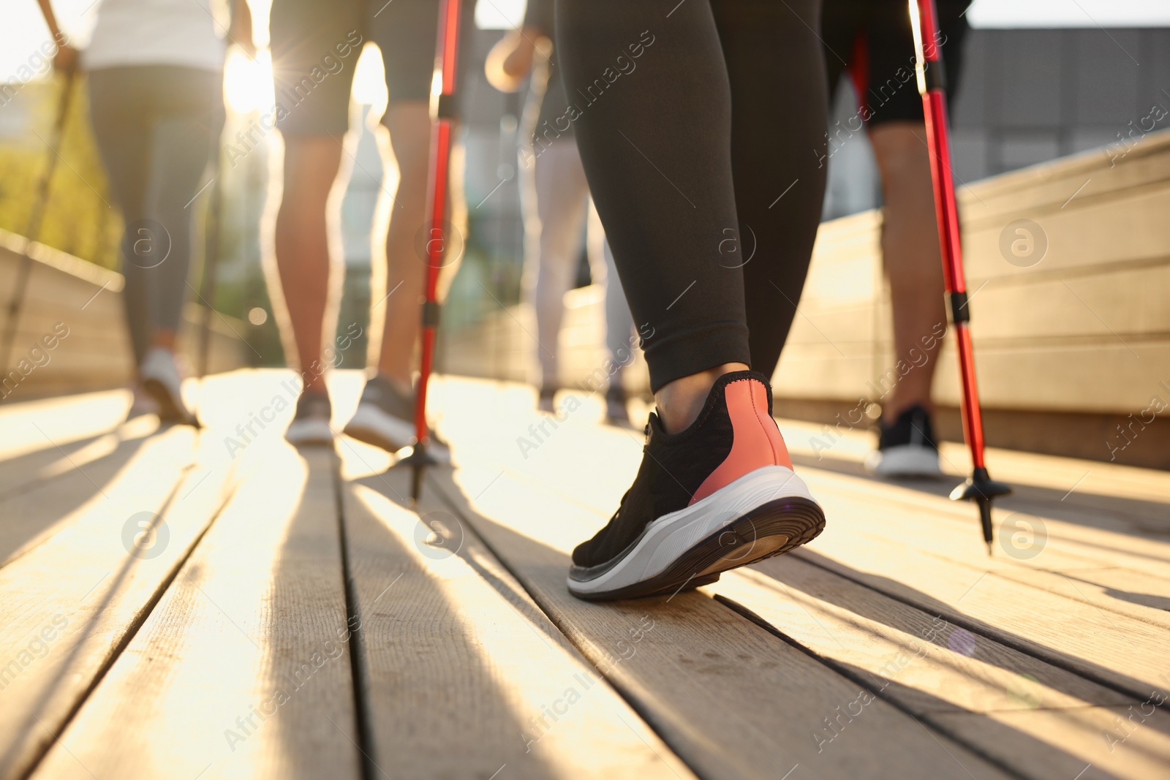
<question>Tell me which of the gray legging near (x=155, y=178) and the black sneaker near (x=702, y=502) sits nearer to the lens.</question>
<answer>the black sneaker</answer>
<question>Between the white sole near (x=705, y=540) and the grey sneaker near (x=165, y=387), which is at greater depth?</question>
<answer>the grey sneaker</answer>
